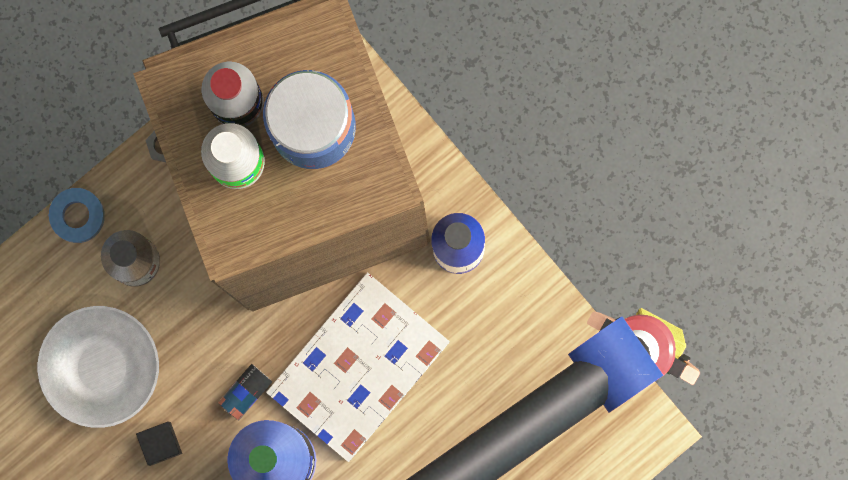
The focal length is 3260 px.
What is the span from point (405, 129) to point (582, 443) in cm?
42.8

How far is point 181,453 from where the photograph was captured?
3839 millimetres

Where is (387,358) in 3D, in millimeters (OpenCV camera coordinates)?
(-43, 140, 3842)

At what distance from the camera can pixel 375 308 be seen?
12.620ft

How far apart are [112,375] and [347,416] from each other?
0.930ft

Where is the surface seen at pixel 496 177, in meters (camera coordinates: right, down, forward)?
(0.102, -0.088, 4.570)

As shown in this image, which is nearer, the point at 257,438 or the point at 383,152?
the point at 383,152

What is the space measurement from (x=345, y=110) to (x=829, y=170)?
1.532 meters

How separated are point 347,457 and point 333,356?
0.120 metres

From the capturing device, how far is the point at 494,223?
3.868 metres

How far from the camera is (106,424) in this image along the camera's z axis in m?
3.814

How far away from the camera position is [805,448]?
4536 mm

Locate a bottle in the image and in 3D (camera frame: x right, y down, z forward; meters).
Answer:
(130, 258), at (-0.337, 0.021, 3.734)

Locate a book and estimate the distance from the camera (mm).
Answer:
(358, 367), 3842 mm

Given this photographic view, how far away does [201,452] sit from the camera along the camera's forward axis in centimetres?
385.3

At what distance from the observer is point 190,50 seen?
333.1 centimetres

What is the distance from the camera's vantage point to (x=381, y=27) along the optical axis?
4588 mm

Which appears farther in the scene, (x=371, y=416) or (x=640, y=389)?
(x=371, y=416)

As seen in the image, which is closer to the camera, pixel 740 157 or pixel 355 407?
pixel 355 407
